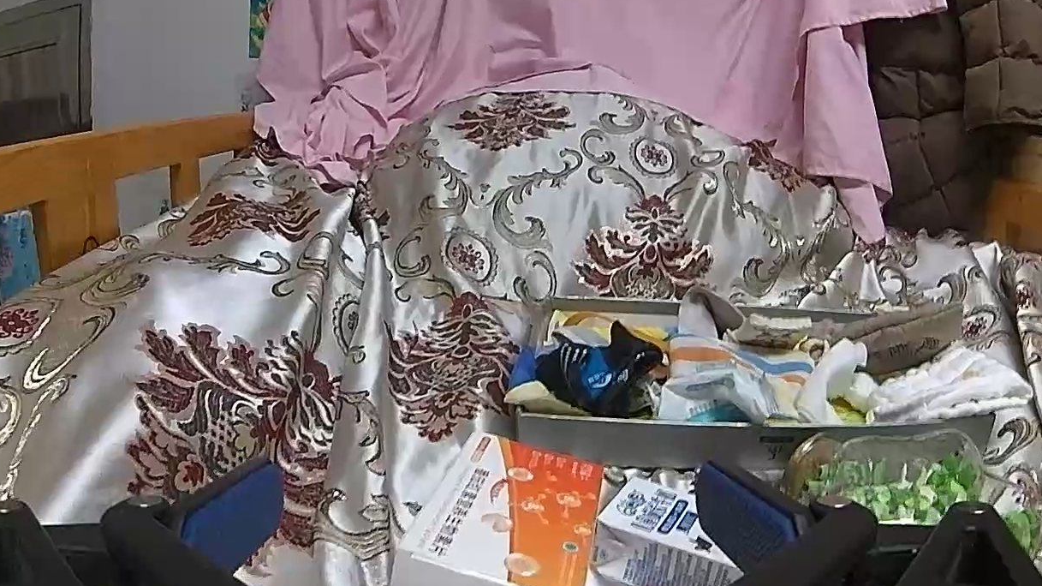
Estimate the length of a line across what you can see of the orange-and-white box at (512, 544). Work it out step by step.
True size: about 7.7 cm
Edge pixels: (410, 526), (589, 558)
Size in the image = sqrt((589 - 410)^2 + (558 - 526)^2) = 182 px
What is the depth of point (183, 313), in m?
0.362
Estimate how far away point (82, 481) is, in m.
0.216
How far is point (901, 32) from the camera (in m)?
0.752
